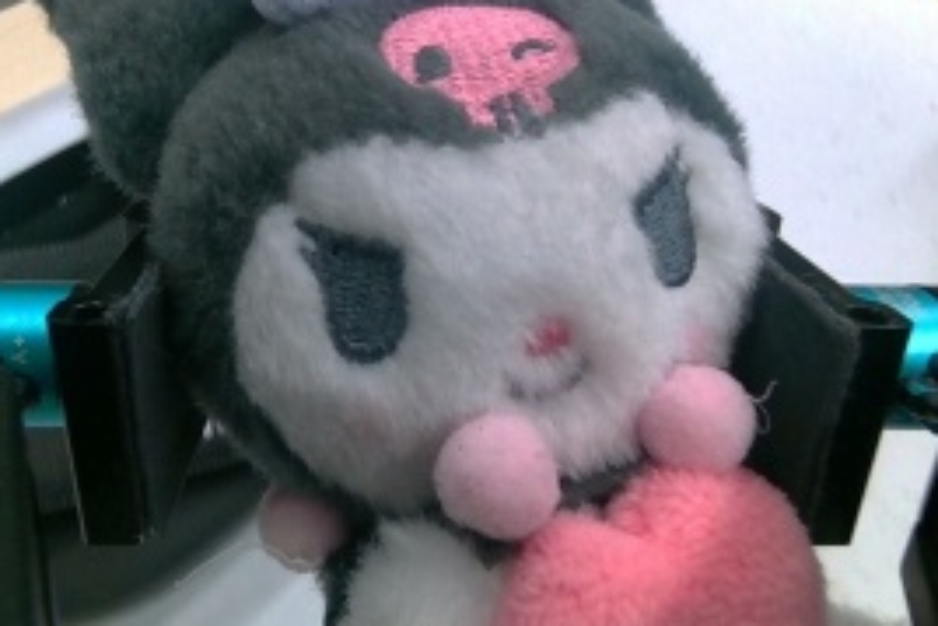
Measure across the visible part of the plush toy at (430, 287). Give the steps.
Real size ≈ 6.5 cm
Endpoints: (183, 379), (744, 171)
Size in the image = sqrt((744 - 183)^2 + (379 - 171)^2) = 598 px
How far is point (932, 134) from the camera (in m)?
0.429
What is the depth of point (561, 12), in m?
0.082
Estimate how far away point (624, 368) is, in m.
0.071
